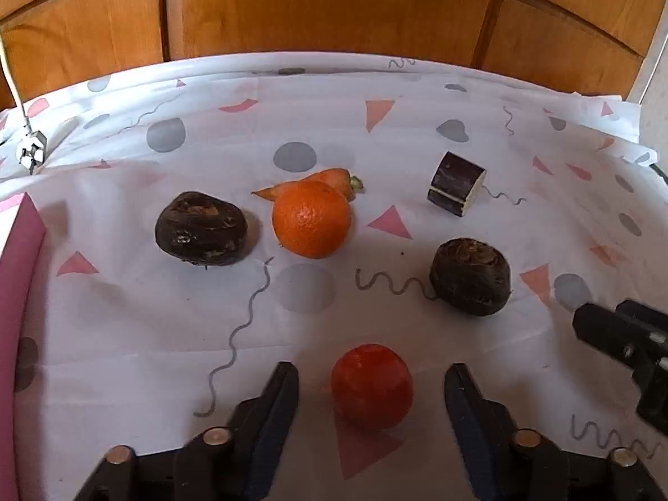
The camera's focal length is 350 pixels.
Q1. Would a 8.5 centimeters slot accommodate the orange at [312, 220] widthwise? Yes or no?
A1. Yes

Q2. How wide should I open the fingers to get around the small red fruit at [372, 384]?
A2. 2.9 centimeters

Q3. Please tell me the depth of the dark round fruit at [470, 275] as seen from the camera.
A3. 15.6 centimeters

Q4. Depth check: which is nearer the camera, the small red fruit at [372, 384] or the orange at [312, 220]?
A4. The small red fruit

